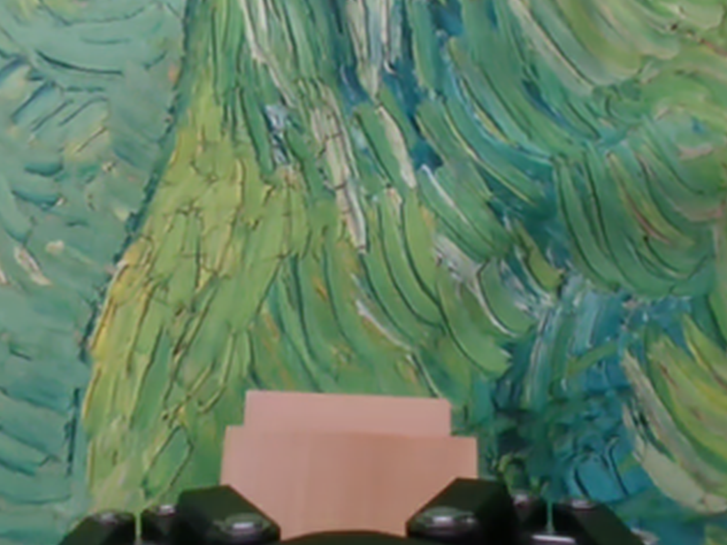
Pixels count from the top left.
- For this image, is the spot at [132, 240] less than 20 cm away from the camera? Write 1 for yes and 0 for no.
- 0
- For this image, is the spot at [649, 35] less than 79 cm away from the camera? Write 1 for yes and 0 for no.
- 1
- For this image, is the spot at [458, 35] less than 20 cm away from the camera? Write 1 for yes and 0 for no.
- 0
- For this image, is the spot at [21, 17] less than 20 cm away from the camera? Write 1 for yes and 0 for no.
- 0
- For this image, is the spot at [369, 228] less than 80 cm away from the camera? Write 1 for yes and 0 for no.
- 1
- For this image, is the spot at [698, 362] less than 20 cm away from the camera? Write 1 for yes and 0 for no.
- 0
